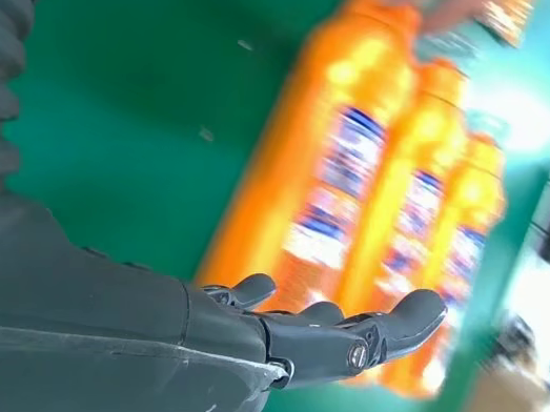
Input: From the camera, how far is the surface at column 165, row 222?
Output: about 29.4 centimetres
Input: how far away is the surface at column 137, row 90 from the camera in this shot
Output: about 25.8 centimetres
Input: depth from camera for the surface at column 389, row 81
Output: about 28.6 centimetres
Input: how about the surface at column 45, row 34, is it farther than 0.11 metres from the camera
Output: yes
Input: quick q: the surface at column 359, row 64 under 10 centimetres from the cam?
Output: no
